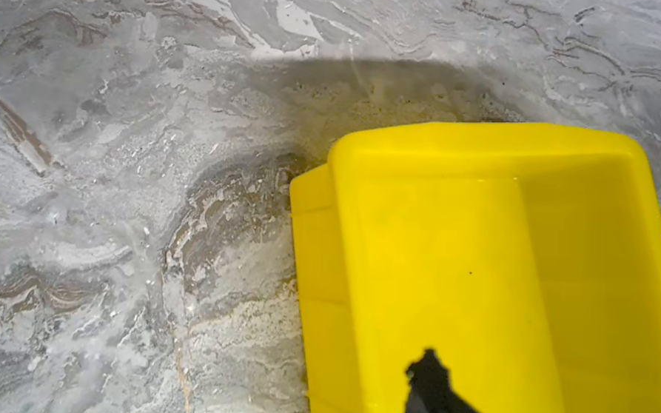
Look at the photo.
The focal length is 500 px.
Q1. Estimate the camera's range to the point at (x=640, y=195). In cm, please. Just the number.
A1. 32.4

Q2. Estimate depth: the point at (x=125, y=113). In cm, please. Just the number.
A2. 26.7

Q3. Could you estimate how far the point at (x=160, y=177) is from the camera (cm)? Just the number.
A3. 27.4

